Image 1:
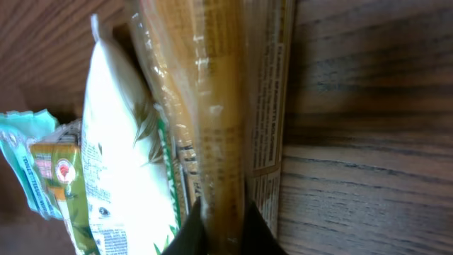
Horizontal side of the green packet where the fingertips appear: right
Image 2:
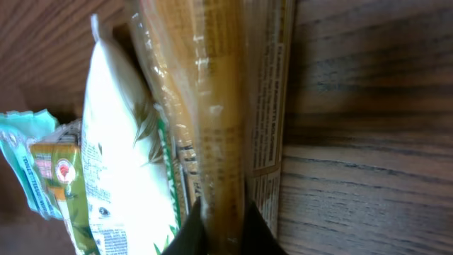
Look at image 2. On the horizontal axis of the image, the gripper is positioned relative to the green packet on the right.
